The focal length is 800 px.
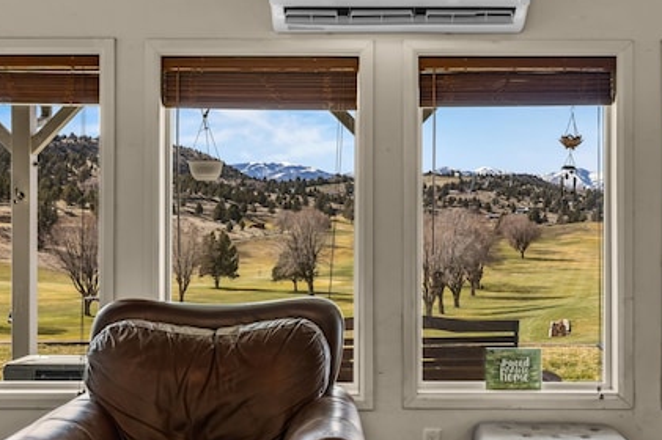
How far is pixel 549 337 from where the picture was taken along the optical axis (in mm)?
3446

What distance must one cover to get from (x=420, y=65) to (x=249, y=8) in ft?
2.46

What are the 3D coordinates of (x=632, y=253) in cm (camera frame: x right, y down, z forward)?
(126, 14, 326)

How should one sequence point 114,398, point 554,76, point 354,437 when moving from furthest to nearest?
point 554,76 > point 114,398 > point 354,437

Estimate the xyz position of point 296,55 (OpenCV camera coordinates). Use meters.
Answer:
(-0.14, -0.69, 3.36)

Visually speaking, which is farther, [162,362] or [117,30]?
[117,30]

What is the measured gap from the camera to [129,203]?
3.37 meters

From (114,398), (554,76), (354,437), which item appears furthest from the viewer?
(554,76)

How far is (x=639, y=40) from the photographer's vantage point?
10.6 ft

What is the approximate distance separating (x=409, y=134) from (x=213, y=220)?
0.94 metres

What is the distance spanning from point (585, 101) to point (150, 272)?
1.98 metres

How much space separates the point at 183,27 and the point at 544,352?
6.81 feet

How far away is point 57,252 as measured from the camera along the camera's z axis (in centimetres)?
355

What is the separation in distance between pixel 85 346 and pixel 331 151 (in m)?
1.36

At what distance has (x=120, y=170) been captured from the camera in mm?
3373

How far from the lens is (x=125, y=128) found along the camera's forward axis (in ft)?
11.1

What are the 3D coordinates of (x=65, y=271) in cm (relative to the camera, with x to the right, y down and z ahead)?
(-115, 22, 355)

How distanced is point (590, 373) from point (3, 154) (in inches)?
107

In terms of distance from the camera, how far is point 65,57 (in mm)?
3418

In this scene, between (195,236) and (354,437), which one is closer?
(354,437)

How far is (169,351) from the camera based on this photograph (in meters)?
2.84

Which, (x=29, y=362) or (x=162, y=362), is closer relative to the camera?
(x=162, y=362)

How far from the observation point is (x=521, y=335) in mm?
3453
